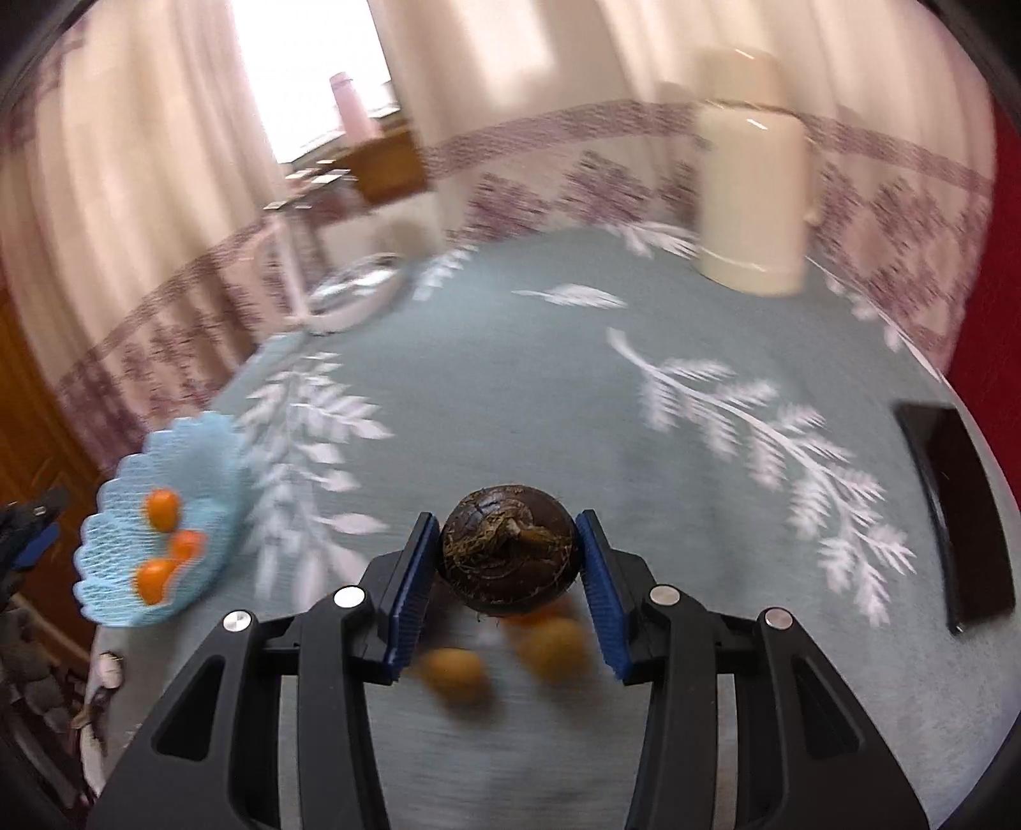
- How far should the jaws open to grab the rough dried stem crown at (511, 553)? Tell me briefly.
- For the rough dried stem crown at (511, 553), the width is 4.0 centimetres.
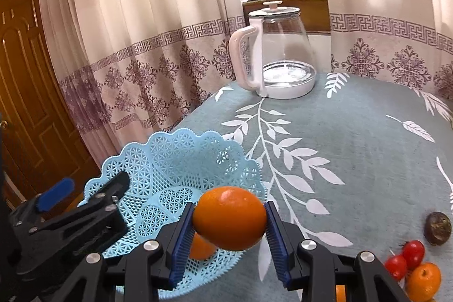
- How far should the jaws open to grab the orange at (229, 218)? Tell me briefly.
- For the orange at (229, 218), the width is 3.9 centimetres.
